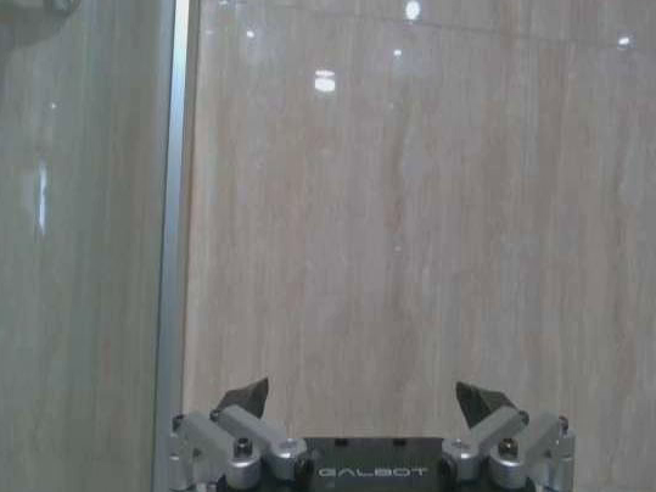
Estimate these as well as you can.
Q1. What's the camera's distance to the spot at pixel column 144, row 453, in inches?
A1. 21.9 in, roughly.

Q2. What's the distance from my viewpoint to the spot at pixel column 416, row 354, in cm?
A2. It's about 62.9 cm away.

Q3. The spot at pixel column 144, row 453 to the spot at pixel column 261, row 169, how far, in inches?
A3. It comes to 14.1 in.

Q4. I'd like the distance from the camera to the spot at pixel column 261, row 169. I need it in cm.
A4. Approximately 64.7 cm.

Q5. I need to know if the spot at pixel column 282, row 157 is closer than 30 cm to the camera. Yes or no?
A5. no

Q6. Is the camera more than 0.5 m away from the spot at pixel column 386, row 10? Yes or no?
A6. yes

